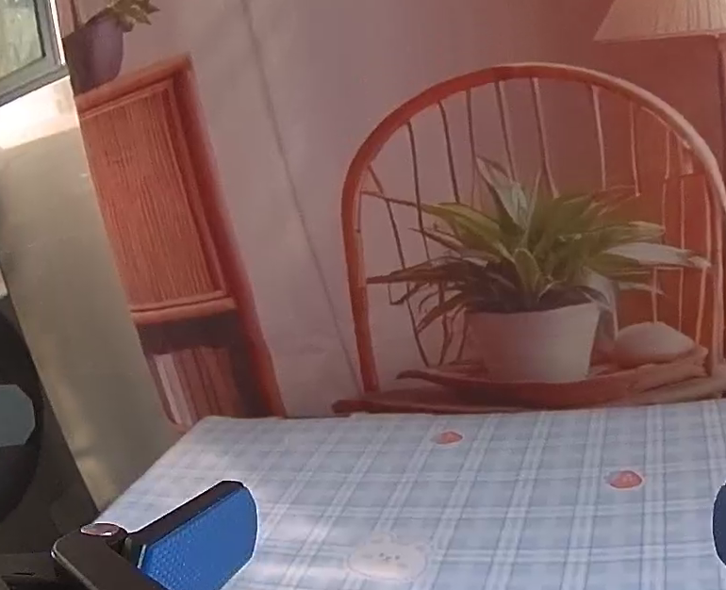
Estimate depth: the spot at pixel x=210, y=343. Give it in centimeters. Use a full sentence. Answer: The camera sees the spot at pixel x=210, y=343 at a depth of 88.3 cm.
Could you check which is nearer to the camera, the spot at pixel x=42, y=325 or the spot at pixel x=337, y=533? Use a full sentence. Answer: Of the spot at pixel x=42, y=325 and the spot at pixel x=337, y=533, the camera is closer to the spot at pixel x=337, y=533.
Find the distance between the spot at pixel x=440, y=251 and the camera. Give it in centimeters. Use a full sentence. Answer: The range from the camera to the spot at pixel x=440, y=251 is 74.4 cm.
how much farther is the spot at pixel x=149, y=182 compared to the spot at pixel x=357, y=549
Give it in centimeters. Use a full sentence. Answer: The depth of the spot at pixel x=149, y=182 exceeds that of the spot at pixel x=357, y=549 by 31.7 cm.
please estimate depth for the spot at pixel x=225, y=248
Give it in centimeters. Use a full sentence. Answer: Seen from the camera, the spot at pixel x=225, y=248 lies at a depth of 83.0 cm.
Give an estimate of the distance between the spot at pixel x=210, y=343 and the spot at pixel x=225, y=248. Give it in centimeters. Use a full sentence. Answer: Measured in 3D, the distance from the spot at pixel x=210, y=343 to the spot at pixel x=225, y=248 is 13.1 cm.
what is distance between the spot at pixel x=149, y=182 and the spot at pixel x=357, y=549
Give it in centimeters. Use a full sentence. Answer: The spot at pixel x=149, y=182 and the spot at pixel x=357, y=549 are 52.4 cm apart.
